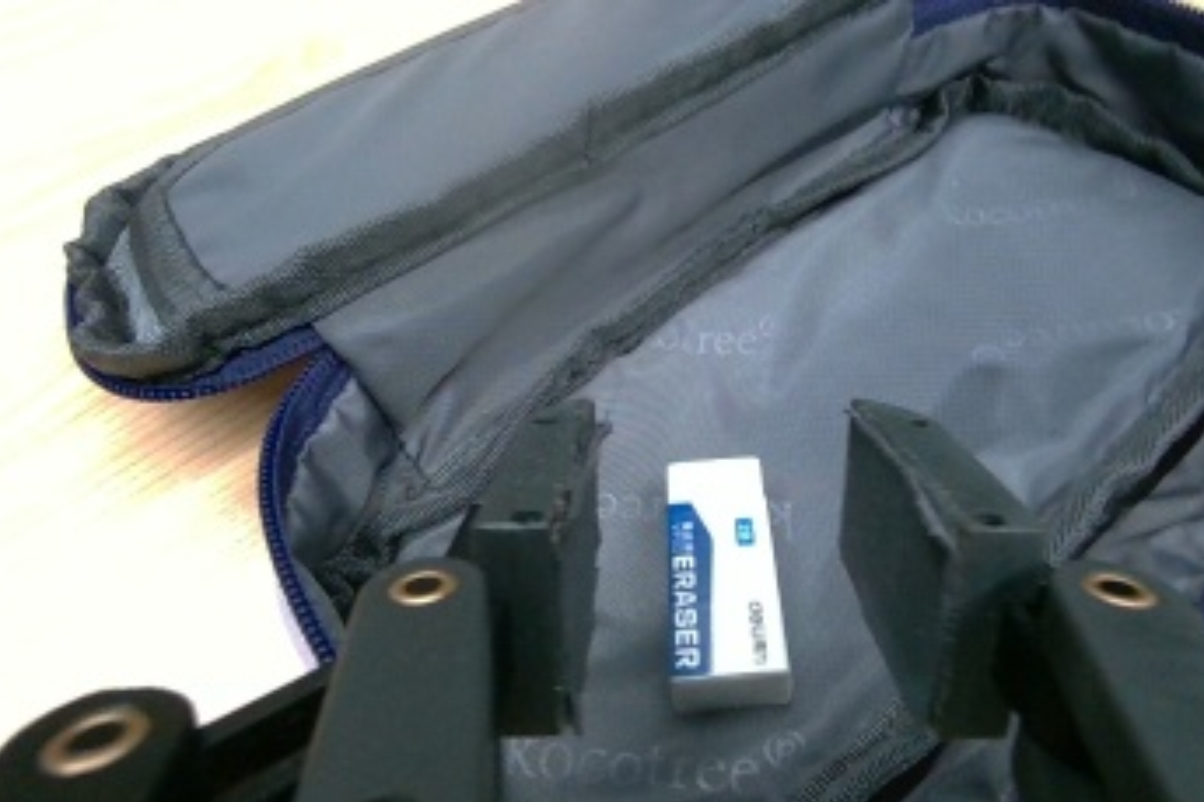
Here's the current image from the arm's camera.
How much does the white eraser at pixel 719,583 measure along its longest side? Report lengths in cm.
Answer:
4.2
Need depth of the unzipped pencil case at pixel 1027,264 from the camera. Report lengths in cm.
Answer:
17.4
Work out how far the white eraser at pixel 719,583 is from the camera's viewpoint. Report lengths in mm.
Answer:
122
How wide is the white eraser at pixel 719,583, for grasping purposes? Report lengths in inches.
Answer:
0.7
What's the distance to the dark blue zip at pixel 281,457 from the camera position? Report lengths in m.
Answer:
0.120
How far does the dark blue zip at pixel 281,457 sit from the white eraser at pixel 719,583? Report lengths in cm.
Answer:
7.2
